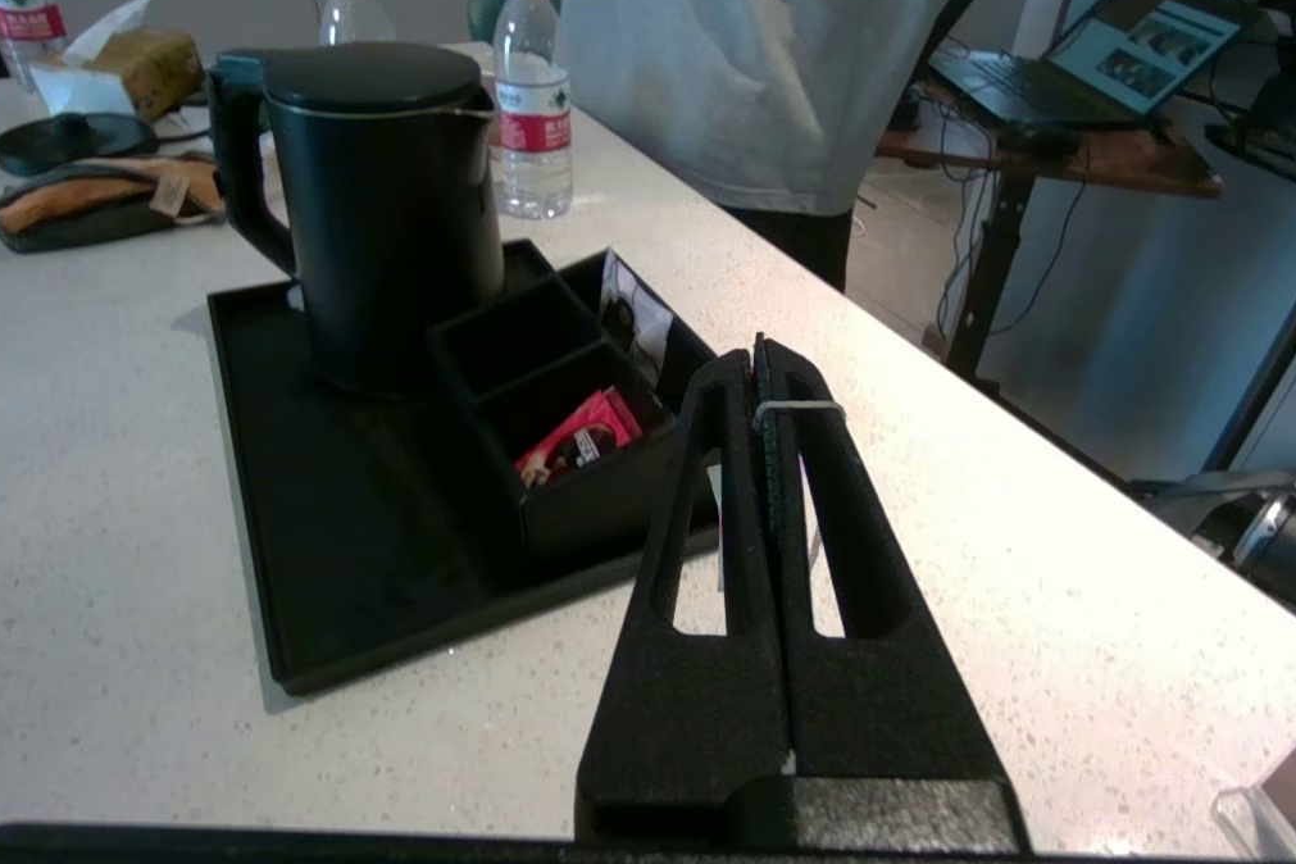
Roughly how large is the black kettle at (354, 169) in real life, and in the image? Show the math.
Actual size ~ 21.4 cm
Opposite edges: (347, 45), (369, 394)
Size in pixels = sqrt((369 - 347)**2 + (394 - 45)**2) = 350 px
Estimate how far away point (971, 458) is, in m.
0.524
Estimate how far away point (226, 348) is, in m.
0.571
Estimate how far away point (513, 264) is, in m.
0.683
